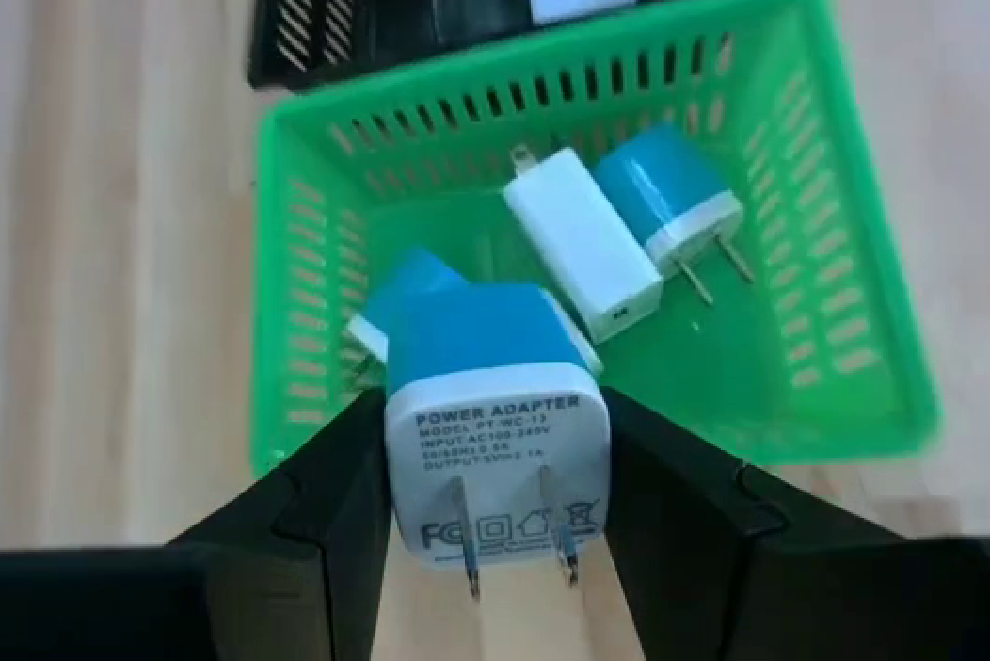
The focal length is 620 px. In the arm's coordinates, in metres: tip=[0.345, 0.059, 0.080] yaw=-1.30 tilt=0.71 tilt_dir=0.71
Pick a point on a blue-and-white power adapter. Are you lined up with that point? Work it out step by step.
Blue-and-white power adapter: at (497, 413)
Spot straight below the gripper: (506, 422)
Error right in the image ≈ 0.006 m
Error up in the image ≈ -0.002 m
Image right, in the arm's axes = (cos(yaw), sin(yaw)) = (cos(-1.30), sin(-1.30)) = (0.267, -0.964)
Image up, in the arm's axes = (-sin(yaw), cos(yaw)) = (0.964, 0.267)
Move = error right × image right + error up × image up = 0.006 × (0.267, -0.964) + (-0.002) × (0.964, 0.267) = (0.000, -0.006) m
Goal = tip + move = (0.345, 0.059) + (0.000, -0.006) = (0.345, 0.053) m
Length of the move = √(0.000² + (-0.006)²) = 0.006 m
Lined up (within 0.02 m)? 0.006 < 0.02, so yes
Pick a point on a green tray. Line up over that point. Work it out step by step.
Green tray: at (782, 370)
Spot straight below the gripper: (506, 422)
Error right in the image ≈ 0.058 m
Error up in the image ≈ 0.020 m
Image right, in the arm's axes = (cos(yaw), sin(yaw)) = (cos(-1.30), sin(-1.30)) = (0.267, -0.964)
Image up, in the arm's axes = (-sin(yaw), cos(yaw)) = (0.964, 0.267)
Move = error right × image right + error up × image up = 0.058 × (0.267, -0.964) + 0.020 × (0.964, 0.267) = (0.035, -0.051) m
Goal = tip + move = (0.345, 0.059) + (0.035, -0.051) = (0.380, 0.008) m
Length of the move = √(0.035² + (-0.051)²) = 0.062 m
Lined up already (within 0.02 m)? 0.062 ≥ 0.02, so no
